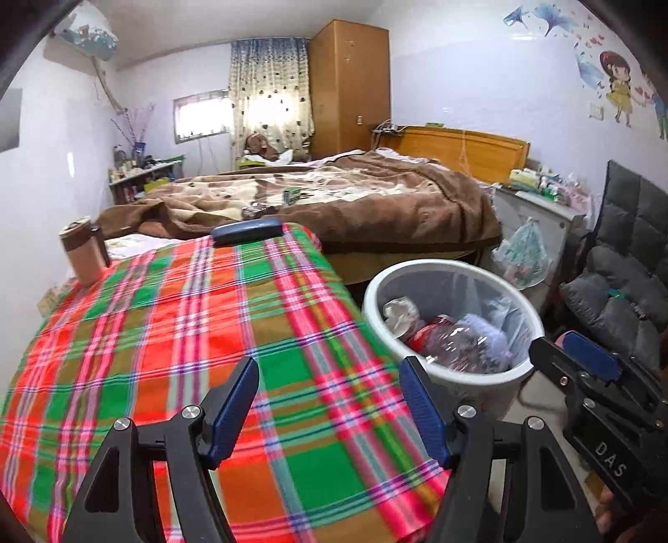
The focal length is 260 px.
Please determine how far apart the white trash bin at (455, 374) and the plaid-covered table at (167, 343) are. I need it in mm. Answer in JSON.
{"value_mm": 302}

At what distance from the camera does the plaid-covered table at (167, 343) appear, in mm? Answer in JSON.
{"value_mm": 247}

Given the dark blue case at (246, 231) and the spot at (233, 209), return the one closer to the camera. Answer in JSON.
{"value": "dark blue case at (246, 231)"}

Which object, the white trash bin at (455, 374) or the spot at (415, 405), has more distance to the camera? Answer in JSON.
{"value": "white trash bin at (455, 374)"}

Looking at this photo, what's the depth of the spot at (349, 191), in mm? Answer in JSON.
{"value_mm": 1072}

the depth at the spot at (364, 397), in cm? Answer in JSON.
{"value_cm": 19.7}

